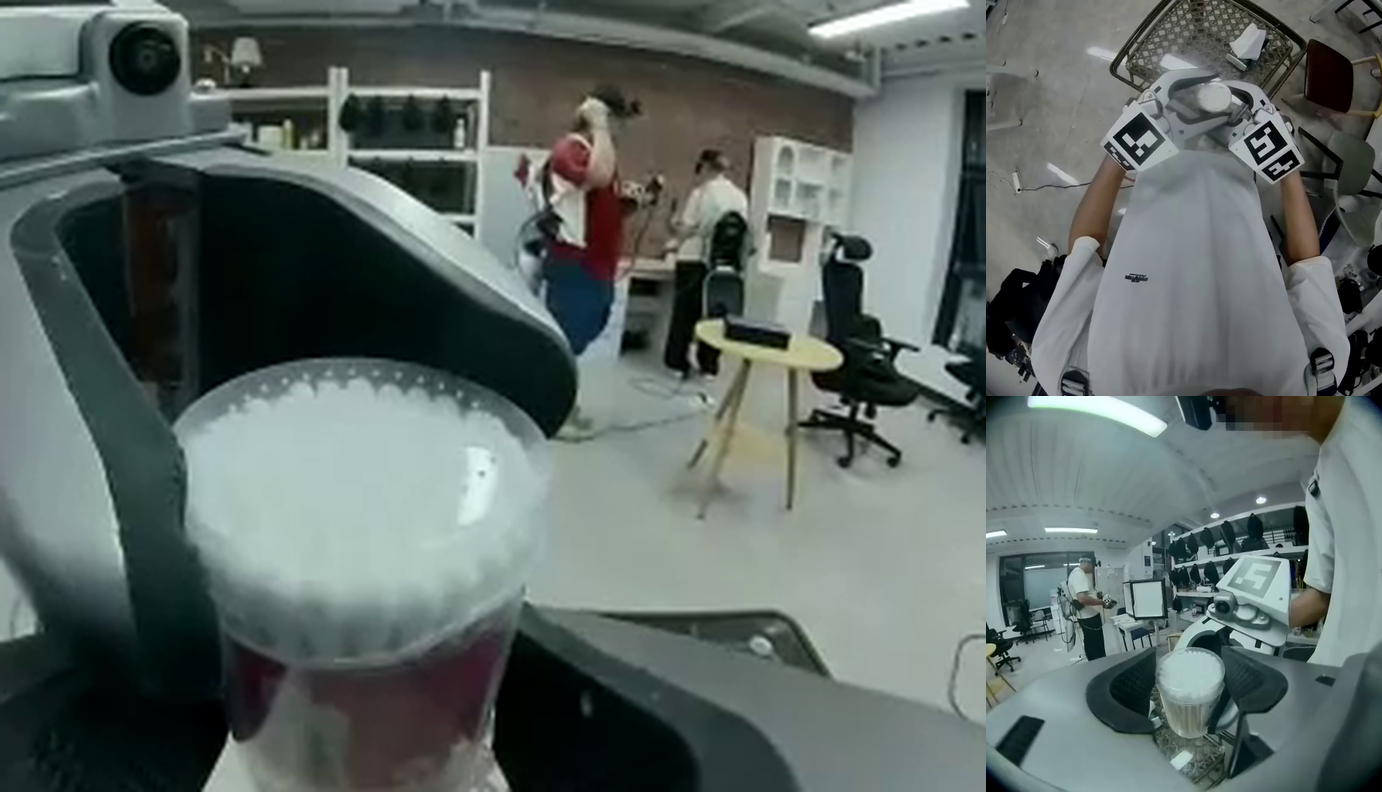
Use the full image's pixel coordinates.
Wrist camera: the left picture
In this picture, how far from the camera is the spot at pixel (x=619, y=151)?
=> 3.99 m.
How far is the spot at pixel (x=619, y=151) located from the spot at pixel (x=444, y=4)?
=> 1.76 m.
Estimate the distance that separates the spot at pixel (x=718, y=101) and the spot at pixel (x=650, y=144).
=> 0.78 m.
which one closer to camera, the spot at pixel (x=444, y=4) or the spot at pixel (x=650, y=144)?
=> The spot at pixel (x=444, y=4).
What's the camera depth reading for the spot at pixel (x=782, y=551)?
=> 1.94 m.
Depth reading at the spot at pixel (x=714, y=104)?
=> 4.00 m.
